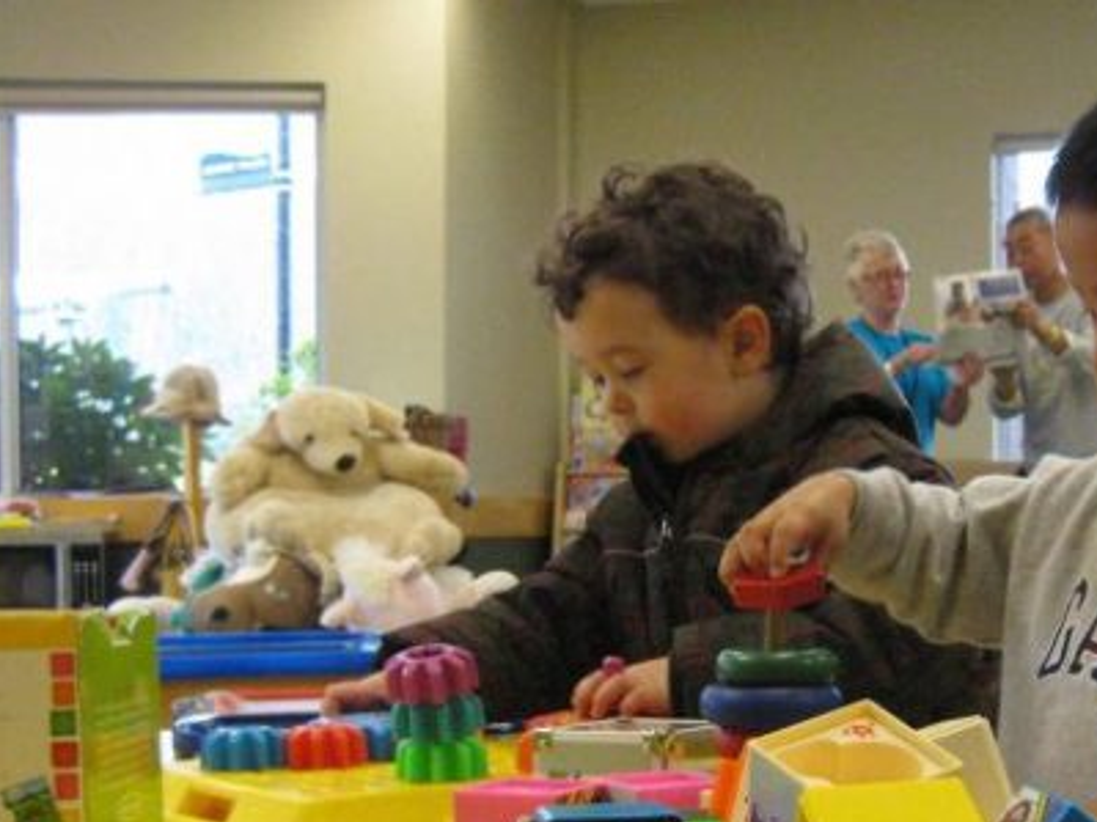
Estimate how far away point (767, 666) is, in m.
0.840
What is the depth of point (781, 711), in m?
0.832
